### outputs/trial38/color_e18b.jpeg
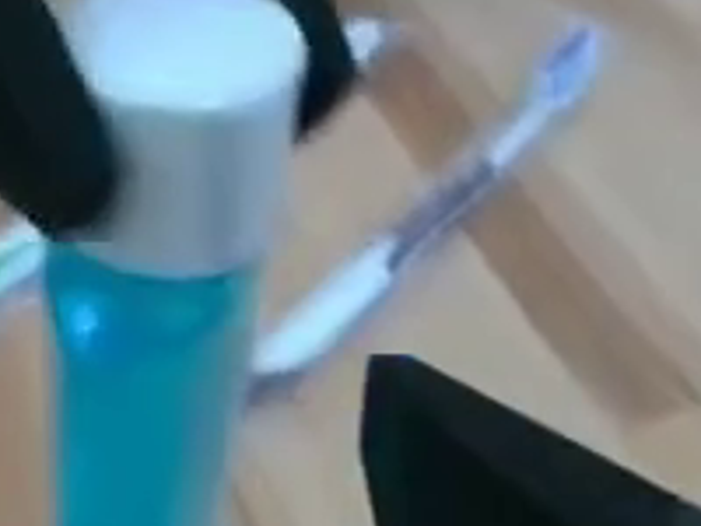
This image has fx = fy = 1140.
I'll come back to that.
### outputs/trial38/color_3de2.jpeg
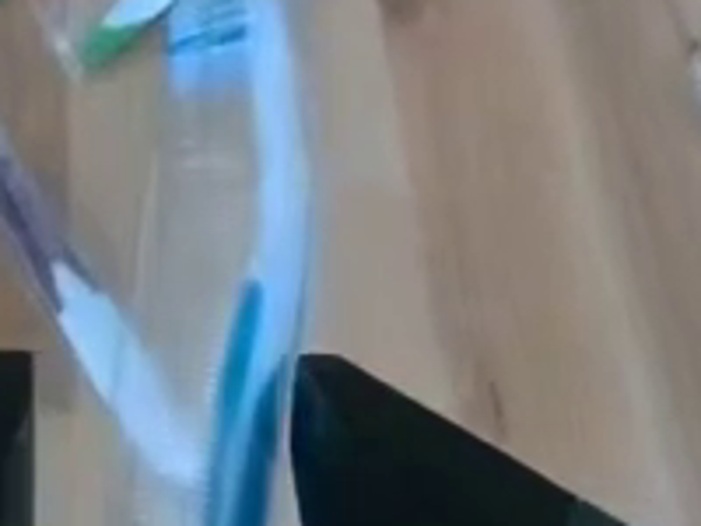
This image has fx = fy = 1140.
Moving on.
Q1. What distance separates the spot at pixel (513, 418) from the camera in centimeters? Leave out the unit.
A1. 27.9

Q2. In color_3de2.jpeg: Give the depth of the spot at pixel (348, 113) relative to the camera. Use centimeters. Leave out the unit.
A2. 31.1

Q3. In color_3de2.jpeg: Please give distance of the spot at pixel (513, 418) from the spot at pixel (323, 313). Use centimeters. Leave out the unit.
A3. 4.9

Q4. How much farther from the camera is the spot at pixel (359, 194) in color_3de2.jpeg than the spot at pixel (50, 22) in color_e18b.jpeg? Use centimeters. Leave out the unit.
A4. 20.6

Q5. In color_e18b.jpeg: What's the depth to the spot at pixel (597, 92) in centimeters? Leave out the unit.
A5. 40.9

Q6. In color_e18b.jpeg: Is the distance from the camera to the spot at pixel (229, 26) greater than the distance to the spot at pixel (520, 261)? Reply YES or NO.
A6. NO

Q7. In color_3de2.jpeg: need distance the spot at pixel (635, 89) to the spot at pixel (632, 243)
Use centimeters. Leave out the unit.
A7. 4.6

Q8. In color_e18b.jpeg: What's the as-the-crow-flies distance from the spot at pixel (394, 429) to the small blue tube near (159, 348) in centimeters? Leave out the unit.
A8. 2.5

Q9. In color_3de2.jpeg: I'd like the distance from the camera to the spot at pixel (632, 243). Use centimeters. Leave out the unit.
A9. 30.2

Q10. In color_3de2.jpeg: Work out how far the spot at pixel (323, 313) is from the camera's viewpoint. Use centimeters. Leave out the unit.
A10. 28.6

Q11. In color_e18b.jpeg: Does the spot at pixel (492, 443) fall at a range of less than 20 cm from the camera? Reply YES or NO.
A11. YES

